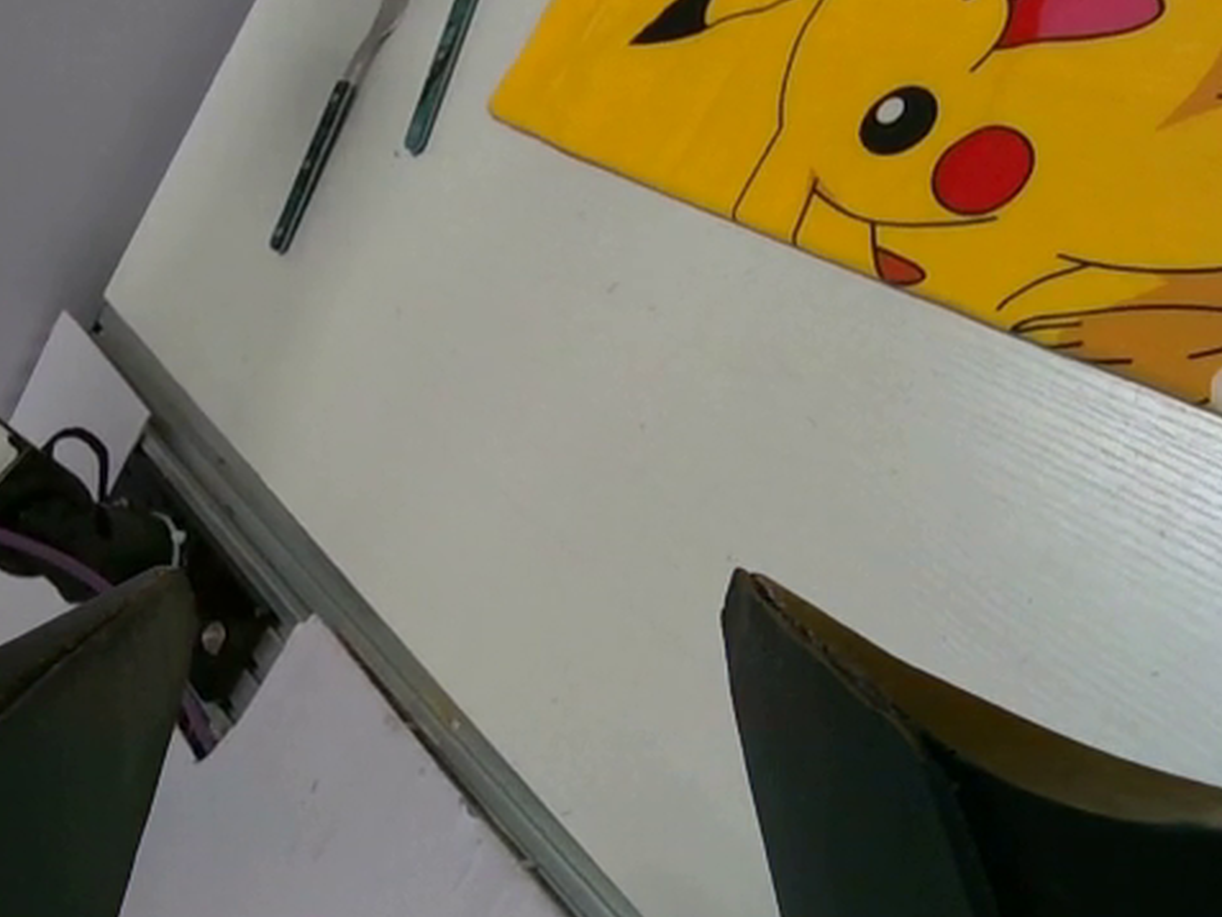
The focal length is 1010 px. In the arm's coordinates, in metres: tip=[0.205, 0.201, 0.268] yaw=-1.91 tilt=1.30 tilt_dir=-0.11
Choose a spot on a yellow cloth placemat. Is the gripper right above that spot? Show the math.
Yellow cloth placemat: pixel (1008, 85)
Going straight down, the gripper lands at: (951, 723)
Error right in the picture: about 0.054 m
Error up in the picture: about 0.230 m
Picture right, in the arm's axes = (cos(yaw), sin(yaw)) = (cos(-1.91), sin(-1.91)) = (-0.333, -0.943)
Picture up, in the arm's axes = (-sin(yaw), cos(yaw)) = (0.943, -0.333)
Move = error right * picture right + error up * picture up = 0.054 * (-0.333, -0.943) + 0.230 * (0.943, -0.333) = (0.199, -0.128) m
Goal = tip + move = (0.205, 0.201) + (0.199, -0.128) = (0.404, 0.073) m
Length of the move = sqrt(0.199^2 + (-0.128)^2) = 0.237 m
Lined up (within 0.02 m)? 0.237 >= 0.02, so no
